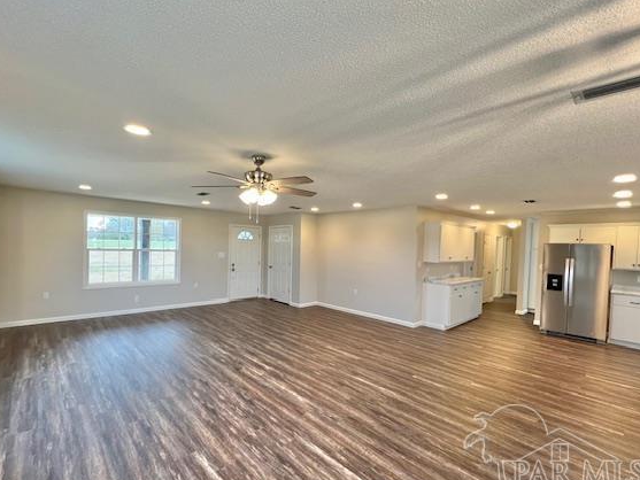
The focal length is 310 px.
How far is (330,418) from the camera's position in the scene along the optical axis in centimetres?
276

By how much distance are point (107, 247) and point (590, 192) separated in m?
8.38

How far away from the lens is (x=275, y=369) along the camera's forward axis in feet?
12.5

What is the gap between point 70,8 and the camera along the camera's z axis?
46.0 inches

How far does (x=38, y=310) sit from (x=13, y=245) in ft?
4.09

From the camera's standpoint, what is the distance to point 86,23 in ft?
4.10

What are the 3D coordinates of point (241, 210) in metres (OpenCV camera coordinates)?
(-2.00, -0.72, 7.71)

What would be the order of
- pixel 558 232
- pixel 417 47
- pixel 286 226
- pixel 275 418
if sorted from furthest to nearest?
pixel 286 226 > pixel 558 232 > pixel 275 418 > pixel 417 47

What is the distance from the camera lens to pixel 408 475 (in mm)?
2102

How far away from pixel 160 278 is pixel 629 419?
303 inches

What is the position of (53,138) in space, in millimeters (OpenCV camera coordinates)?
(-2368, -894, 2627)

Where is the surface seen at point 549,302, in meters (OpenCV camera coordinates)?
(4.35, 1.22, 6.09)

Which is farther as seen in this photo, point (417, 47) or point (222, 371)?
point (222, 371)

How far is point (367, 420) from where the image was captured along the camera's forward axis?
9.02 feet

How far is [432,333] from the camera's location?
5.79 m

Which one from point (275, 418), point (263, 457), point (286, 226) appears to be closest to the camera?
point (263, 457)

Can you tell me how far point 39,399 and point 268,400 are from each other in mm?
2249

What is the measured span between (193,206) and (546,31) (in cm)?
692

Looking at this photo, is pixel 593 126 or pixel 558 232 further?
pixel 558 232

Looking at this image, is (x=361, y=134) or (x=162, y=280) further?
(x=162, y=280)

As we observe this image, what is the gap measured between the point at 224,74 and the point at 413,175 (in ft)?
8.78

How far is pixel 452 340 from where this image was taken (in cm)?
540

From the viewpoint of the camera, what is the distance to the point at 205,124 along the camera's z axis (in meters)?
2.28
